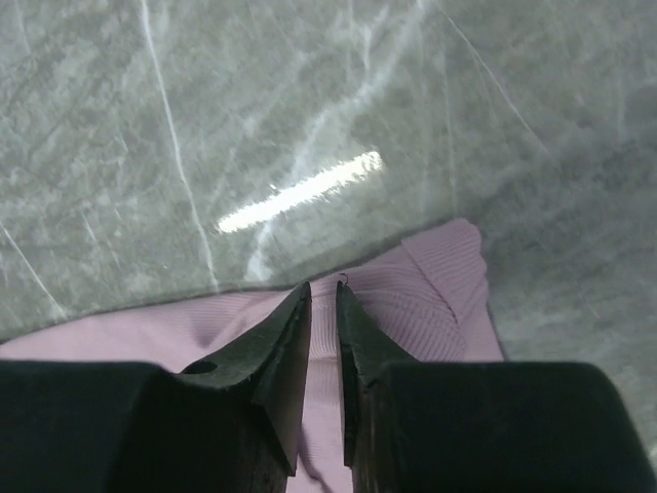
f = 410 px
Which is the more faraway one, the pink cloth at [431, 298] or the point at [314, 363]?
The point at [314, 363]
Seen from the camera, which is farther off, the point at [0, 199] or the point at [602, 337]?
The point at [0, 199]
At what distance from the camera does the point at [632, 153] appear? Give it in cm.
13.1 centimeters
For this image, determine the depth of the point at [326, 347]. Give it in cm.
17.7 centimeters
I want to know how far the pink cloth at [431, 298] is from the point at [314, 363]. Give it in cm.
6.6 centimeters
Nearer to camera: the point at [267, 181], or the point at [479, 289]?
The point at [479, 289]
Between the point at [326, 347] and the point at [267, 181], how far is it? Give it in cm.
7.8 centimeters
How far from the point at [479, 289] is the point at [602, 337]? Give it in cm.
4.8 centimeters
